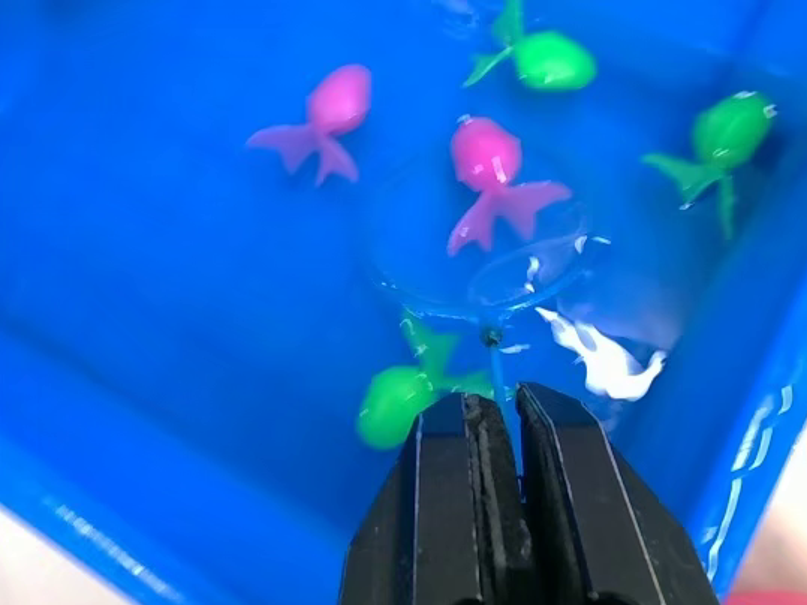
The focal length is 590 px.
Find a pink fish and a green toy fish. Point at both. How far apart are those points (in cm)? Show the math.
Pink fish: at (339, 104), depth ≈ 17.6 cm
Green toy fish: at (731, 128), depth ≈ 16.1 cm
Difference in the image plane ≈ 11.3 cm
Depth difference = 17.6 − 16.1 = 1.5 cm
Straight-line distance = √(difference in the image plane² + depth difference²) = √(11.3² + 1.5²) = 11.4 cm
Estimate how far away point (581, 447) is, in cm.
7.1
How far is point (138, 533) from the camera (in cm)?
9.4
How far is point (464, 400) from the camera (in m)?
0.081
